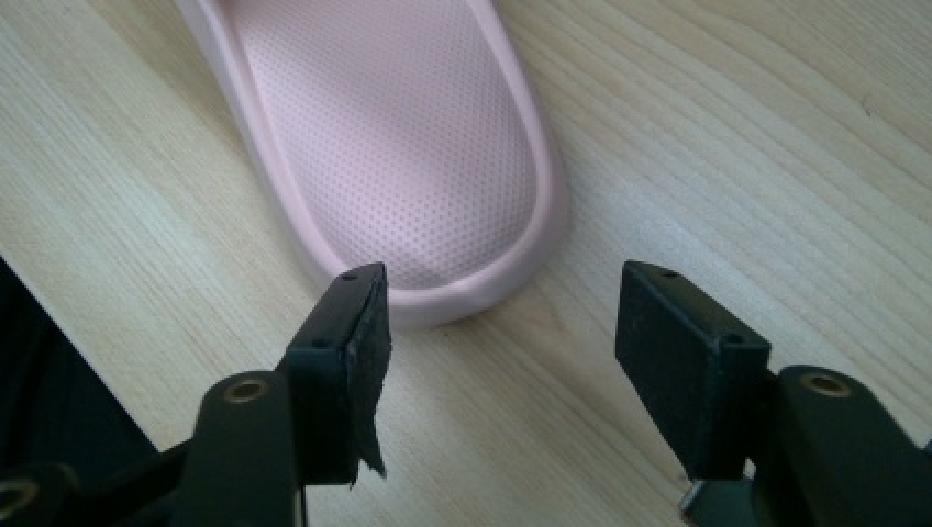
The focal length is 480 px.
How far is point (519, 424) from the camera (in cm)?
14.8
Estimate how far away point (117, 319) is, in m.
0.16
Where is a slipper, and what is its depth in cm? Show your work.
Position in the image: (392, 128)
Endpoints: (269, 184), (519, 64)
Size in the image = √((519 − 269)² + (184 − 64)²) = 277 px
Actual size ≈ 8.2 cm
Depth = focal length × actual size ÷ size in the image = 480 × 8.2 ÷ 277 = 14.2 cm
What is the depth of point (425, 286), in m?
0.13
